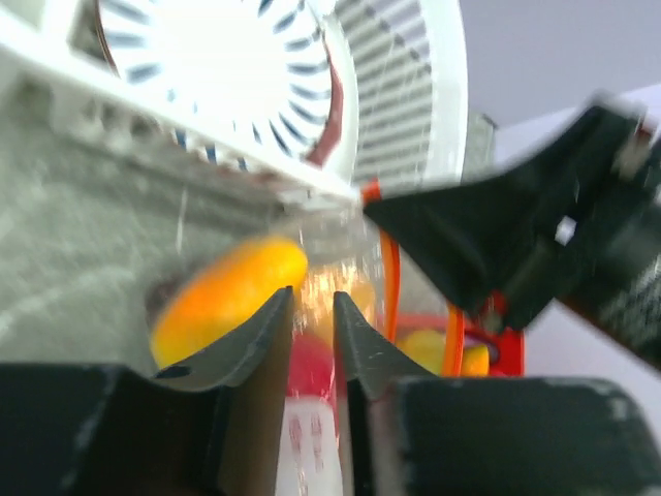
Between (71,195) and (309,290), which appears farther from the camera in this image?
(71,195)

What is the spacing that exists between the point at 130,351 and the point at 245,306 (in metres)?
0.142

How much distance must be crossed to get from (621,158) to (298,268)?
0.605 ft

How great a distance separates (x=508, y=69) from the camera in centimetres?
65.6

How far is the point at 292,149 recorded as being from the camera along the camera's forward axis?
1.176 feet

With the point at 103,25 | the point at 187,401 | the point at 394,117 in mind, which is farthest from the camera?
the point at 394,117

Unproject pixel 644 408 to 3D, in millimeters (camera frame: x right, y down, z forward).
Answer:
(469, 235, 595)

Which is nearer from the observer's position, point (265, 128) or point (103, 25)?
point (103, 25)

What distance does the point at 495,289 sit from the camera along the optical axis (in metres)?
0.168

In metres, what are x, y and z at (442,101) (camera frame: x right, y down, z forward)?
(0.116, -0.152, 0.412)

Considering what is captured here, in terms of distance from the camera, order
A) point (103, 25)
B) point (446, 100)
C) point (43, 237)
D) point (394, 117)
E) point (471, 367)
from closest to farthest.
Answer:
point (103, 25) < point (43, 237) < point (446, 100) < point (394, 117) < point (471, 367)

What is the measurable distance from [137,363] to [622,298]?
32.8 cm

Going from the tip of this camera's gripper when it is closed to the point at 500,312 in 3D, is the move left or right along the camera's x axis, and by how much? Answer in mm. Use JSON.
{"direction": "right", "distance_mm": 77}

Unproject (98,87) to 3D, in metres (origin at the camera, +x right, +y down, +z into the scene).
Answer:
(-0.100, -0.071, 0.174)

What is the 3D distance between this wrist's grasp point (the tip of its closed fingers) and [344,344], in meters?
0.055

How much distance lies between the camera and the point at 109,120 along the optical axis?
250 mm

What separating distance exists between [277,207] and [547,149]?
0.313m

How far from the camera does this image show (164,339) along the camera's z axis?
0.844ft

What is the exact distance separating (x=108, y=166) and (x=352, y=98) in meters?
0.288

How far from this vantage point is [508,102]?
0.746 meters

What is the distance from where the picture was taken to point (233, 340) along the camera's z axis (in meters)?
0.095

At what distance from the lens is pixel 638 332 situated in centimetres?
14.6

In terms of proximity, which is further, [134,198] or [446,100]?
[446,100]

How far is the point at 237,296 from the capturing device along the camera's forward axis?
0.815 feet

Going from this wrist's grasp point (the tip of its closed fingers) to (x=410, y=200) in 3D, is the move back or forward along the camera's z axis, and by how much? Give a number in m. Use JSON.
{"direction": "forward", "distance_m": 0.057}

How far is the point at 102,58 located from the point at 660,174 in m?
0.303

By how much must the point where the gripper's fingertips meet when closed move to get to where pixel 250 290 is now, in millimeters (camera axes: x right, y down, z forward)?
(-43, 7, 100)
